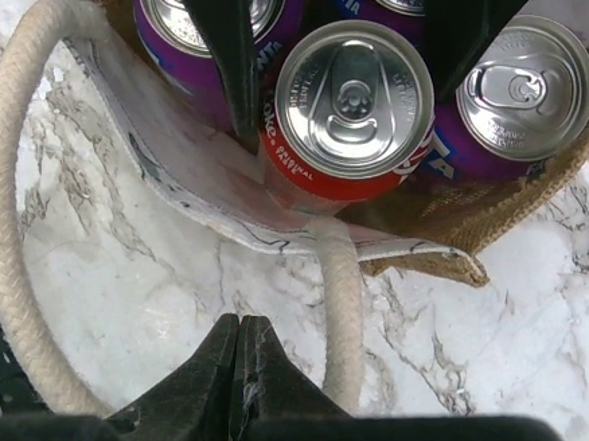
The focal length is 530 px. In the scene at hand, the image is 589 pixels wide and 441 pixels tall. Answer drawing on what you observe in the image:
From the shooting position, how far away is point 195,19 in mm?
134

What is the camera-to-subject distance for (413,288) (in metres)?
0.319

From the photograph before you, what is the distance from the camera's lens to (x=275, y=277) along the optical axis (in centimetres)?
31.1

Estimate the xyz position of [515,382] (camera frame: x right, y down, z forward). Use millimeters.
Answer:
(136, 100, 324)

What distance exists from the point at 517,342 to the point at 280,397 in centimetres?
28.0

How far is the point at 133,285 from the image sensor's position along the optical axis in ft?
0.998

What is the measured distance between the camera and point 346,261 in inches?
5.96

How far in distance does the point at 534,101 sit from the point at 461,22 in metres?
0.051

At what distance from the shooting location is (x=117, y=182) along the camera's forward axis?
11.95 inches

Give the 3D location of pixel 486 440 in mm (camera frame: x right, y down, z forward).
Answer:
(12, 14, 34)

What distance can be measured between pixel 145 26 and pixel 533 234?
249mm

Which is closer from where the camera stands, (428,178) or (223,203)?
(223,203)

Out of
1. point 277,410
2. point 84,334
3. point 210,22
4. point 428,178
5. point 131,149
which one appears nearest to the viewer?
point 277,410

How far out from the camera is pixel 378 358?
1.039 feet

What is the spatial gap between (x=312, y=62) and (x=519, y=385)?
0.824ft

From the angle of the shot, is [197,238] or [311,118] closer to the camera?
[311,118]

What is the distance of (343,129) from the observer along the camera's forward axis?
174 mm

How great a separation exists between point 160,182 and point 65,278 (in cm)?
16.7

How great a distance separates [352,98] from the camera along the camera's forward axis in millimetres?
174

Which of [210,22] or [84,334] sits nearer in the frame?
[210,22]

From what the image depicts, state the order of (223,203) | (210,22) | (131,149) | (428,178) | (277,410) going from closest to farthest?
(277,410), (210,22), (131,149), (223,203), (428,178)

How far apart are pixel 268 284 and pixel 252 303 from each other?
0.048 ft

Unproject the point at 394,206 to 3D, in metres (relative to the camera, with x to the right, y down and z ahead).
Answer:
(0.054, -0.007, 0.290)
